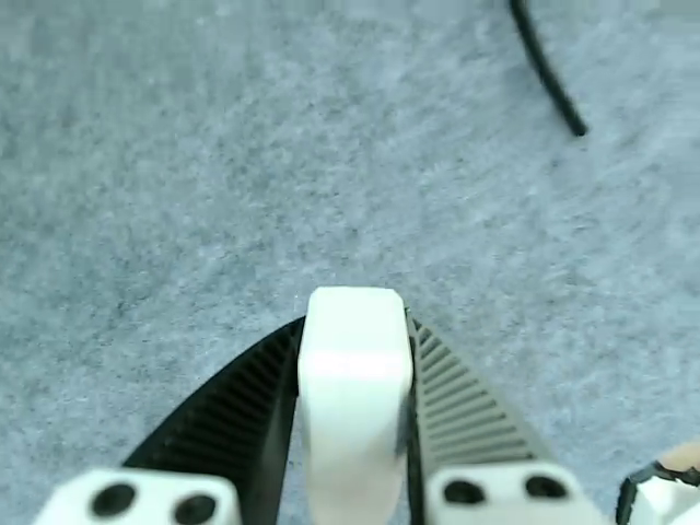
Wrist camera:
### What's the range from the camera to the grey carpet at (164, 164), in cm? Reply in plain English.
Along the camera's viewing axis, the grey carpet at (164, 164) is 13.6 centimeters out.

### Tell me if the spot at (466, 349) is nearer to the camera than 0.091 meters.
No.

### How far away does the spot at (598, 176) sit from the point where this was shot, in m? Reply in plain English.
The depth of the spot at (598, 176) is 0.152 meters.

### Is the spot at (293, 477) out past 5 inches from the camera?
Yes.

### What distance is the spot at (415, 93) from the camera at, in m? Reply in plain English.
Seen from the camera, the spot at (415, 93) lies at a depth of 0.133 meters.

